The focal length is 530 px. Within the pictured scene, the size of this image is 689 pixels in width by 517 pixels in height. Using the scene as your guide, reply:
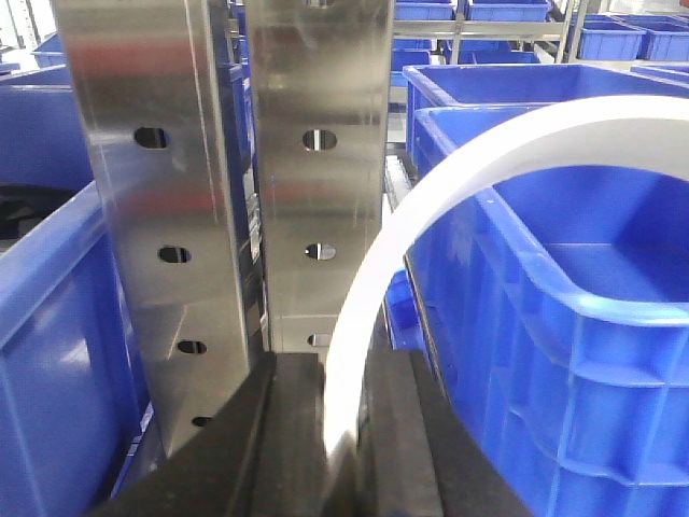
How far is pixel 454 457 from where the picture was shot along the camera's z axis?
77 millimetres

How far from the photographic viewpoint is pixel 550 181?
581mm

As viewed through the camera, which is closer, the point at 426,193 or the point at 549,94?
the point at 426,193

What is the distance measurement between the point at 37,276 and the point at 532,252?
197 mm

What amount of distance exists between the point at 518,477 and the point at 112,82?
0.247 metres

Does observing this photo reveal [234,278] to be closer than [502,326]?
Yes

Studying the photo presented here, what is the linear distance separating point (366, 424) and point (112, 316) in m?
0.217

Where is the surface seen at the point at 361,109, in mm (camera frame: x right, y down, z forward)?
(9, -45, 185)

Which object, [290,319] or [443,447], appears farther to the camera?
[290,319]

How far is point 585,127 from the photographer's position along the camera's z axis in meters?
0.116

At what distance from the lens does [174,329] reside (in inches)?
8.99

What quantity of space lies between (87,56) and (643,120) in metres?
0.159

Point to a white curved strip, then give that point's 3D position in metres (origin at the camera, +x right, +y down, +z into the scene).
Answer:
(559, 131), at (0.048, -0.023, 0.115)

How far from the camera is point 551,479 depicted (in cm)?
22.6

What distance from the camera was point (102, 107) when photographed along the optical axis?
7.07 inches

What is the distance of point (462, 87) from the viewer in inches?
38.43

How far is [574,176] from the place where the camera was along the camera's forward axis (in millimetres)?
582

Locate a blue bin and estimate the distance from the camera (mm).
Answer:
(507, 409), 260 mm

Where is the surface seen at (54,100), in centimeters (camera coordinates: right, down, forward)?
(-30.0, -14.7, 57.4)
